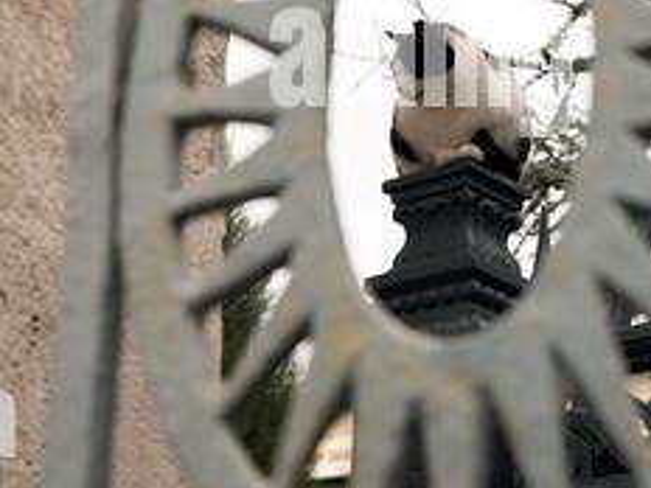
Would the black and white cat at [455, 105] make it through a 0.1 m-wide passage? Yes or no?
No
